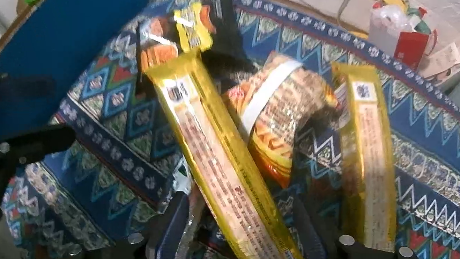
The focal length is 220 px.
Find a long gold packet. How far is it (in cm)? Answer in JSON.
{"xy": [230, 162], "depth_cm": 11.0}
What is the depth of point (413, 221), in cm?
13.1
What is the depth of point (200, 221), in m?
0.151
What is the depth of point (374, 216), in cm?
11.1
